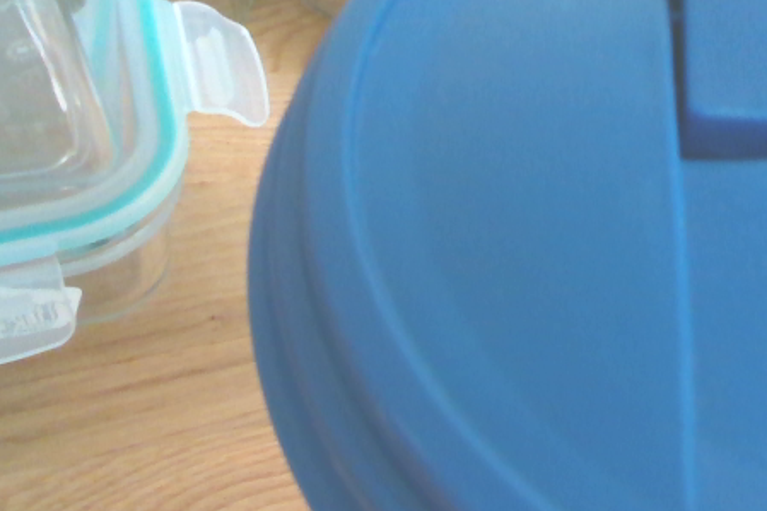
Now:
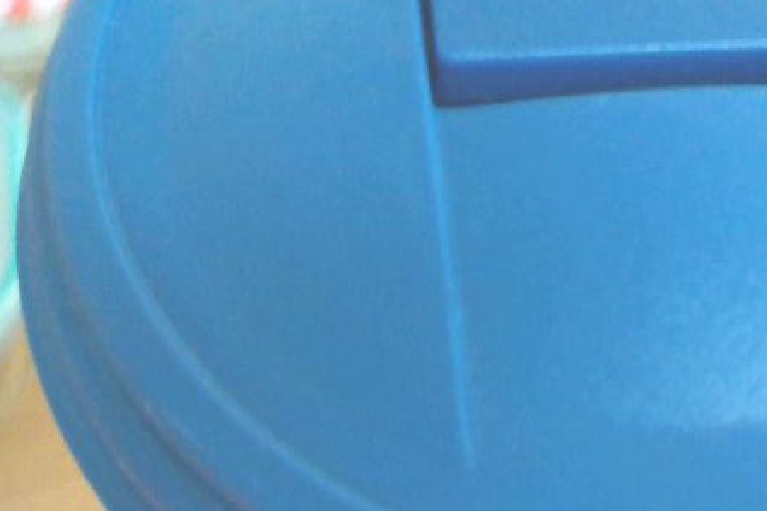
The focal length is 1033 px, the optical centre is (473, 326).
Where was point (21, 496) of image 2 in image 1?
[169, 411]
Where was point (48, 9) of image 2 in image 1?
out of view
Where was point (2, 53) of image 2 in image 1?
out of view
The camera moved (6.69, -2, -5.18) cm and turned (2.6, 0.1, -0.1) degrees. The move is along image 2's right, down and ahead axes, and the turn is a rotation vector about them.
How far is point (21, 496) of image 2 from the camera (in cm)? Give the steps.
In image 1: (169, 411)
Lens distortion: small
With the camera's turn undone = (169, 411) rotated by (-2.6, -0.1, 0.1) degrees = (165, 458)
Disparity in x = 165 - 21 = 144 px
Pixels from centre = 165 - 473 = -308 px
Depth = (focal length * move right - pixels from centre * move ahead) / disparity = (1033 * 6.69 - (-308) * (-5.18)) / 144 = (6910.77 - 1595.44) / 144 = 5315.33 / 144 = 36.9 cm
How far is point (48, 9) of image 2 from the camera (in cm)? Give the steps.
In image 1: out of view, so can't triangulate
Depth by eye ~ 39.9 cm
